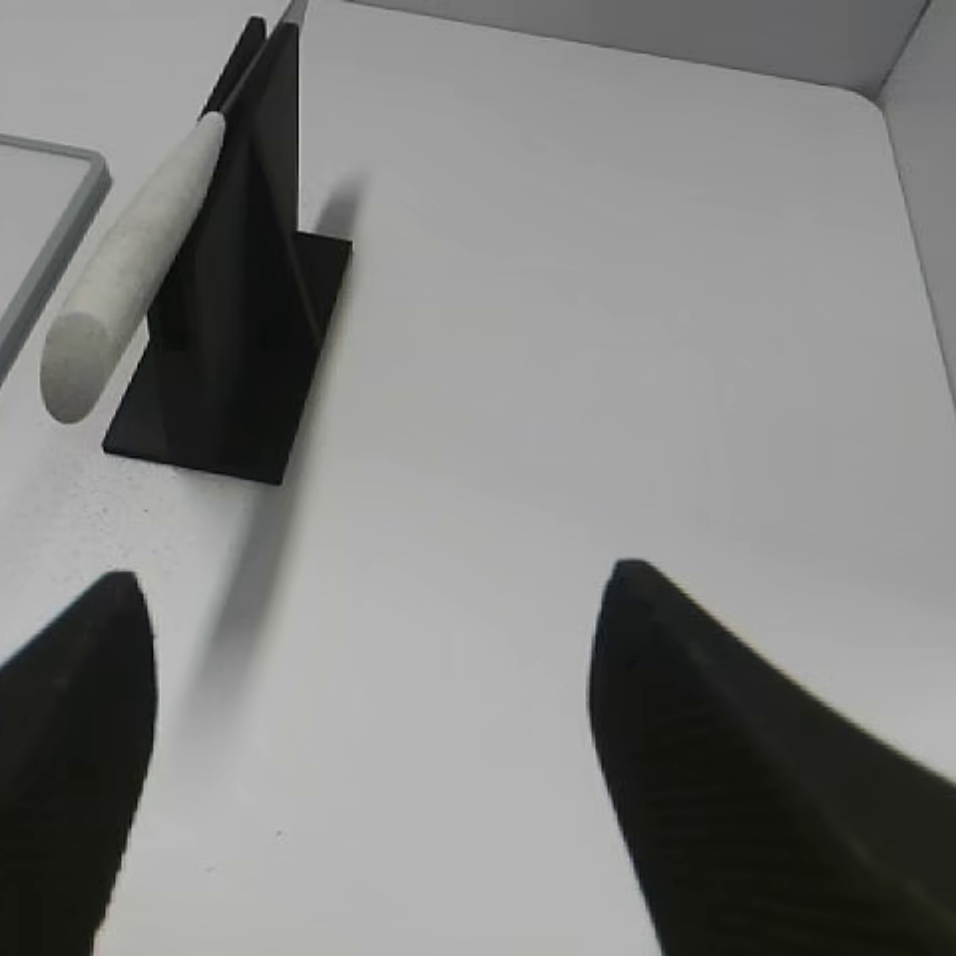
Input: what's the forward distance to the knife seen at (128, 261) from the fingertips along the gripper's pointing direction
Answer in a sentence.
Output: Projected onto the approach axis, the distance from the fingertips to the knife seen at (128, 261) comes to 176 millimetres.
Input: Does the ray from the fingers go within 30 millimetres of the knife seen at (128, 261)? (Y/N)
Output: N
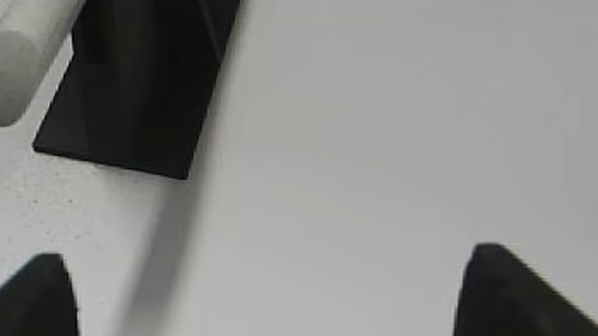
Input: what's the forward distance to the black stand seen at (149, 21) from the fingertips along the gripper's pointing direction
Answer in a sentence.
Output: Projected onto the approach axis, the distance from the fingertips to the black stand seen at (149, 21) comes to 285 millimetres.
